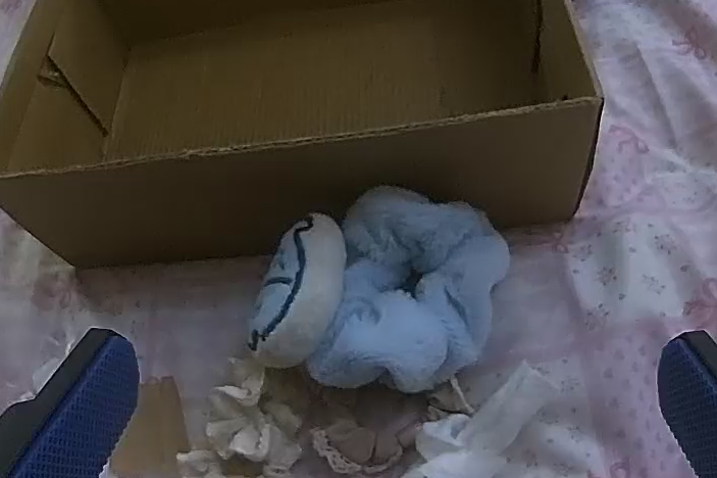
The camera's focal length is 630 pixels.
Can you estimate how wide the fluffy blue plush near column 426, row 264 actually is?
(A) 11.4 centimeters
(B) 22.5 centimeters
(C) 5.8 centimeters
C

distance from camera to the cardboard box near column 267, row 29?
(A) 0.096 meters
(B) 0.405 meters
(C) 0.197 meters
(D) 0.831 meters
B

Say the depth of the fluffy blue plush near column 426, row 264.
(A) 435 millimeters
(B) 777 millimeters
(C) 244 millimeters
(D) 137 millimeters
C

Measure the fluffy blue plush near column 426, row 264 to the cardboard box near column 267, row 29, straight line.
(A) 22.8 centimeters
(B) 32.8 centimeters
A

